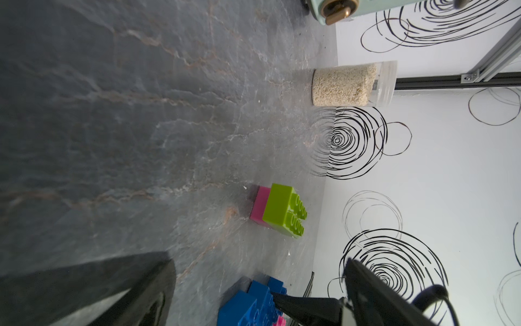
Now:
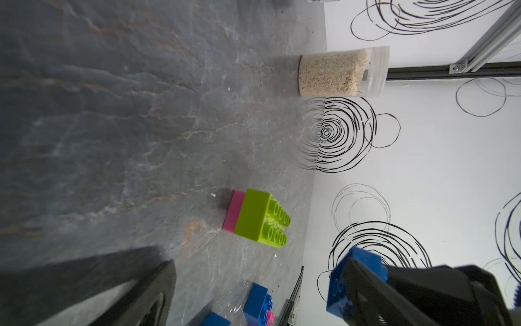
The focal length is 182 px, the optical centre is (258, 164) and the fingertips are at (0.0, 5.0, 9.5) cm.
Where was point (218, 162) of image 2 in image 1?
[249, 161]
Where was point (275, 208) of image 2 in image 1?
[296, 200]
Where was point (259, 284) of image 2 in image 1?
[274, 278]
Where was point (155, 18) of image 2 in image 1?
[217, 53]
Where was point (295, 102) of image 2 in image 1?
[309, 111]
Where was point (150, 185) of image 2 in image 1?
[207, 174]
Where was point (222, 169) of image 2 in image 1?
[252, 167]
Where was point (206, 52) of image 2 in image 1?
[246, 74]
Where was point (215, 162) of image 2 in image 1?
[247, 160]
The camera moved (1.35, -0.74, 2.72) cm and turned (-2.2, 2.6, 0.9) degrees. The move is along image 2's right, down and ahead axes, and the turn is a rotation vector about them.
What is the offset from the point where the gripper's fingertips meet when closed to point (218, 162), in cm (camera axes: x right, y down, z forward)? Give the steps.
Same point in image 1: (249, 161)
Lens distortion: small
With the camera's turn undone = (249, 161) rotated by (2.2, -2.6, -0.9) degrees = (241, 154)
Shift in x = 241 - 218 = 23 px
Pixels from centre = 241 - 258 = -17 px
Depth = (focal length * move right - pixels from centre * move ahead) / shift = (182 * 1.35 - (-17) * 2.72) / 23 = (245.7 - (-46.24)) / 23 = 291.94 / 23 = 12.7 cm
Right of the camera = (x - centre x) * depth / focal length = (218 - 258) * 12.7 / 182 = -2.8 cm
Down from the camera = (y - centre y) * depth / focal length = (162 - 164) * 12.7 / 182 = -0.1 cm
From the fingertips = (right, down, depth) - fingertips = (-2.8, -0.1, 12.7) - (0.0, 5.0, 9.5) = (-2.8, -5.1, 3.2) cm
Would closing now pinch that exact spot? no
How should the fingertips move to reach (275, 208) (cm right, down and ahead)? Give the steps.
Same point in image 1: (296, 200)
Lens distortion: small
With the camera's turn undone = (296, 200) rotated by (2.2, -2.6, -0.9) degrees = (288, 192)
Shift in y = 192 - 208 = -16 px
Pixels from centre = 192 - 164 = 28 px
Depth = (focal length * move down - pixels from centre * move ahead) / shift = (182 * (-0.74) - 28 * 2.72) / (-16) = (-134.68 - 76.16) / (-16) = -210.84 / (-16) = 13.2 cm
Right of the camera: about 1.2 cm
Down from the camera: about 3.0 cm
From the fingertips = (right, down, depth) - fingertips = (1.2, 3.0, 13.2) - (0.0, 5.0, 9.5) = (1.2, -2.0, 3.7) cm
Would closing now pinch that exact spot? no
